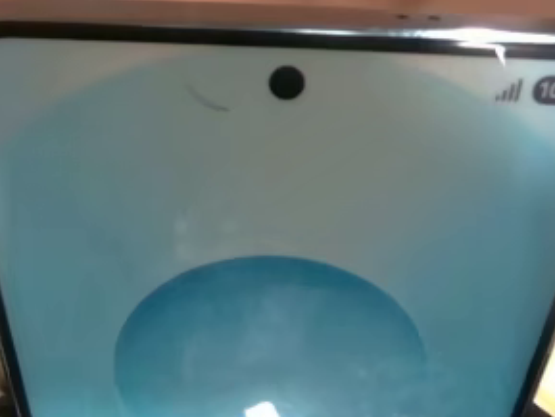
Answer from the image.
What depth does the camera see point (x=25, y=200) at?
Approx. 6.9cm

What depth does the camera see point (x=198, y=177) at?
Approx. 6.8cm

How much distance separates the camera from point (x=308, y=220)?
Approx. 7.0cm

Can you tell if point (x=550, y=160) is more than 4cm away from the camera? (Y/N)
Y

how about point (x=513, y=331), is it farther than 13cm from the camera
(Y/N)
N

